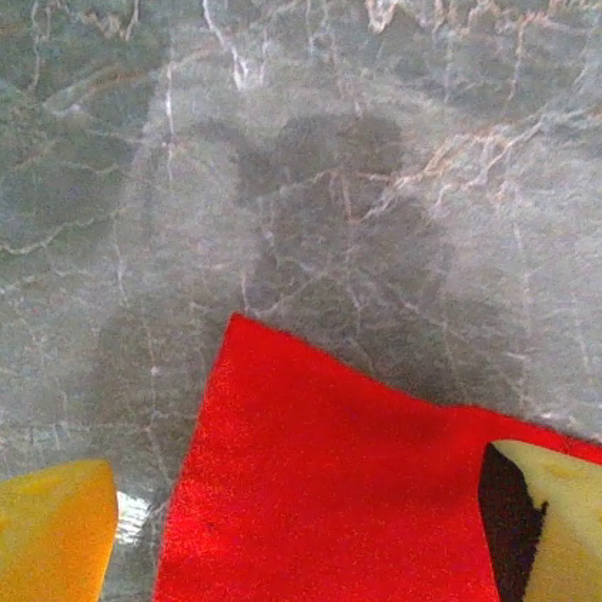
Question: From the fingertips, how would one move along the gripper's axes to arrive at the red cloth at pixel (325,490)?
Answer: Looks like 0.006 m right, 0.014 m down and 0.008 m forward.

